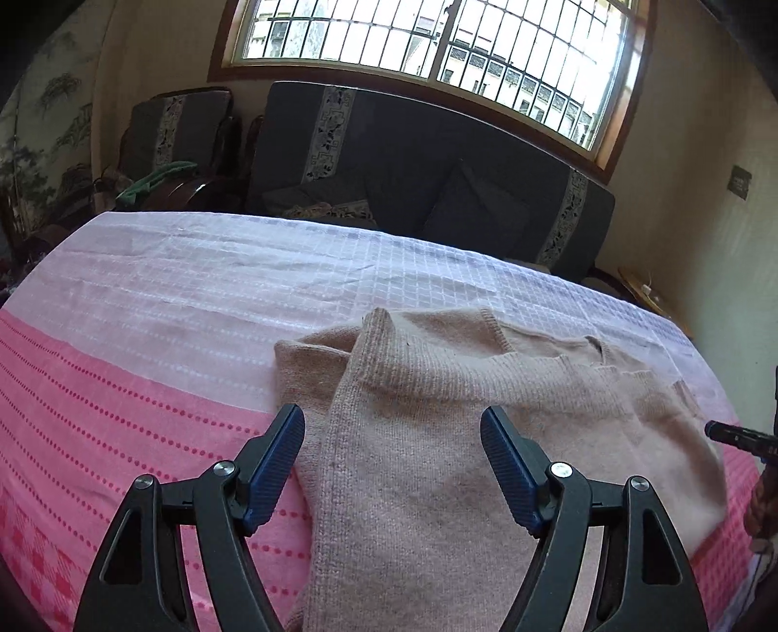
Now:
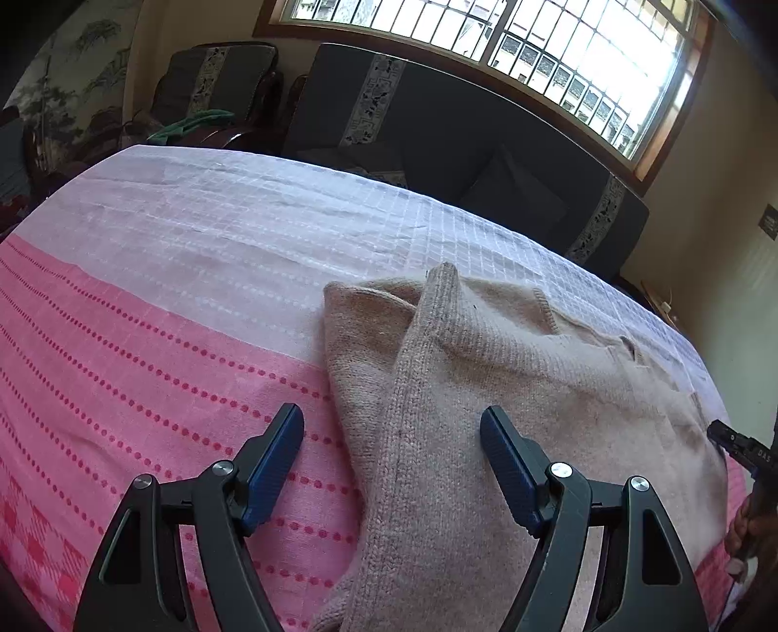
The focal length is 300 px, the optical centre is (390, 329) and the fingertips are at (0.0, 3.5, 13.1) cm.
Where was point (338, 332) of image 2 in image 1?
[285, 386]
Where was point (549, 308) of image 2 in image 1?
[499, 326]
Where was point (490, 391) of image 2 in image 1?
[422, 421]
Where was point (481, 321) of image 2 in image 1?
[413, 357]
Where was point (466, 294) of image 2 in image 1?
[402, 333]
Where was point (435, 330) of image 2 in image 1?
[363, 375]
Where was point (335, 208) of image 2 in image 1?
[287, 262]
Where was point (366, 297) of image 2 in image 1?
[306, 353]
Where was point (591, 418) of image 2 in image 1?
[537, 431]
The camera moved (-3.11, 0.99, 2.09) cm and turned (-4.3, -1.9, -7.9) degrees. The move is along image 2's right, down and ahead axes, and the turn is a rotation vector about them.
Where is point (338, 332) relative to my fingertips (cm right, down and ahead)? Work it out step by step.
In image 1: (285, 386)
Lens distortion: too large to triangulate
Depth by eye ≈ 13.8 cm
Right of the camera = (x - centre x) × depth / focal length = (338 - 390) × 13.8 / 300 = -2.4 cm
Down from the camera = (y - centre y) × depth / focal length = (332 - 329) × 13.8 / 300 = 0.1 cm
From the fingertips = (right, down, depth) - fingertips = (-2.4, 0.1, 13.8) - (0.0, 3.5, 13.1) = (-2.4, -3.4, 0.7) cm
Would closing now pinch that exact spot? no
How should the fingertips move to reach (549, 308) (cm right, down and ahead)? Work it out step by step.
In image 1: (499, 326)
Lens distortion: too large to triangulate
Depth by eye ≈ 23.1 cm
Right of the camera ≈ 13.7 cm
Down from the camera ≈ -1.8 cm
From the fingertips = (right, down, depth) - fingertips = (13.7, -1.8, 23.1) - (0.0, 3.5, 13.1) = (13.7, -5.3, 10.0) cm
Would closing now pinch that exact spot? no
